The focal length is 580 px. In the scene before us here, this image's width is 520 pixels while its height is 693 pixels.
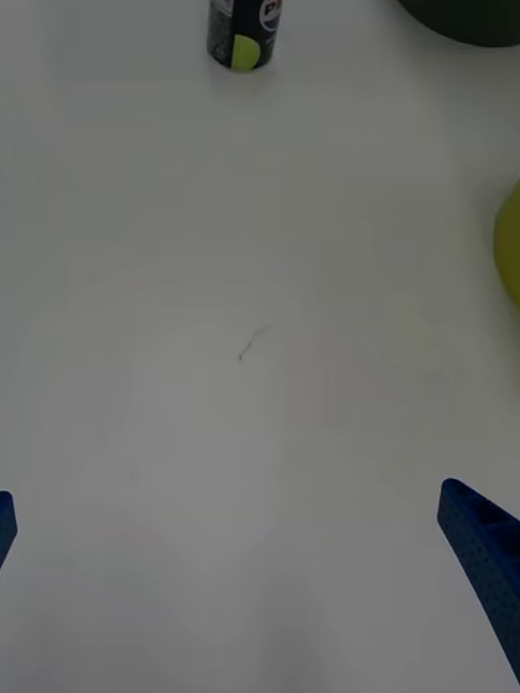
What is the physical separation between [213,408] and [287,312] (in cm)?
7.8

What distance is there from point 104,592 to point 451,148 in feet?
1.258

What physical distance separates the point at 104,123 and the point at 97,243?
0.310 ft

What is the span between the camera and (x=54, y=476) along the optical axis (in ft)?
0.978

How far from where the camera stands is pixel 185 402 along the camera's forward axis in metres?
0.327

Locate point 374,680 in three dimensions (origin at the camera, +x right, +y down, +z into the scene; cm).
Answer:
(5.7, 16.8, 29.2)

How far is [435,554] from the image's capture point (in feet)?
1.061

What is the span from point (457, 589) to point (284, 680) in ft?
0.347

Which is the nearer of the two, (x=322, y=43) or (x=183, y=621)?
(x=183, y=621)

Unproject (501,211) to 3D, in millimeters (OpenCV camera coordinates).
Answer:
(167, -94, 407)

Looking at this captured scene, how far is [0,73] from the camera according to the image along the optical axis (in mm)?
385

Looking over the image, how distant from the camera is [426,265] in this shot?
0.395 meters

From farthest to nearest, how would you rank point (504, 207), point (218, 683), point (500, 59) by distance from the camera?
1. point (500, 59)
2. point (504, 207)
3. point (218, 683)

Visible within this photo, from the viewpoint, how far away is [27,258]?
1.115ft

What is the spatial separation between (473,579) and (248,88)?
0.376m

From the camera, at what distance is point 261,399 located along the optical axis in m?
0.336

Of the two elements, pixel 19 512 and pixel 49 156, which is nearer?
pixel 19 512

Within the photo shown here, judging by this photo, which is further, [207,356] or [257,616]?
[207,356]

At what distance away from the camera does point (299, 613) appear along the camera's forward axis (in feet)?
0.976

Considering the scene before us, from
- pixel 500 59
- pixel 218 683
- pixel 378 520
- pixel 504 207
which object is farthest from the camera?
pixel 500 59

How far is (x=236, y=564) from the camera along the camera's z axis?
30.1cm

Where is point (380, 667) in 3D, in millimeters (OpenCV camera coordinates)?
(61, 162, 295)

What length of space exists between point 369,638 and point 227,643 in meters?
0.073
